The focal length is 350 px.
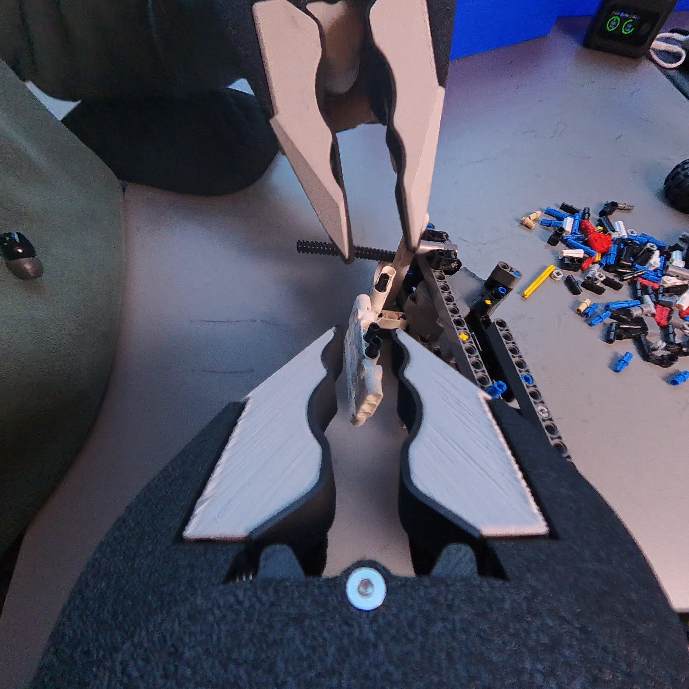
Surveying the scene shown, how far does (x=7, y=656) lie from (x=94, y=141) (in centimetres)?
33.5

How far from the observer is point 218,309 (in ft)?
0.79

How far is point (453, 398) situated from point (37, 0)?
0.38m

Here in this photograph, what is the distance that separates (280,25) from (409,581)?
19.3cm

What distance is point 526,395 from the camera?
13.9 cm

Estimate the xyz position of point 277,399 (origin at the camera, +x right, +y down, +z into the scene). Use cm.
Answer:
(-1.8, 1.6, 9.6)

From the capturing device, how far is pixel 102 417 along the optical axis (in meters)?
0.20

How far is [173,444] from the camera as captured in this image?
0.20 metres

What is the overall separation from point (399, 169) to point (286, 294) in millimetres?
117

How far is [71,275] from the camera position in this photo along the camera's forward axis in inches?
8.25

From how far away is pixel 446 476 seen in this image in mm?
71

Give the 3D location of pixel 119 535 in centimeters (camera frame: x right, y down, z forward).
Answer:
(-4.0, 3.5, 6.3)

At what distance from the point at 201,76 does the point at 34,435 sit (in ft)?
0.87

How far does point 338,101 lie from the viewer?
0.668 feet

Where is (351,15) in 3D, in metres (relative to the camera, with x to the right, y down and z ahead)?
(0.004, -0.147, 0.167)

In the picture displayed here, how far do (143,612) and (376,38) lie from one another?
194mm

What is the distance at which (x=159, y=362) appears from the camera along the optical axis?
22.1 cm

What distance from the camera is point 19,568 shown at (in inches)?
6.51
